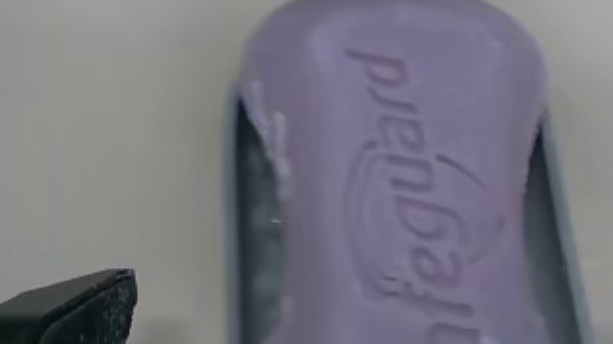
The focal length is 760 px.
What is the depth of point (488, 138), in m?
0.11
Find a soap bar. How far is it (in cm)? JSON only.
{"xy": [410, 331], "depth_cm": 9.1}
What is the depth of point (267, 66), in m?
0.12
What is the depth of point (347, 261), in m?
0.10
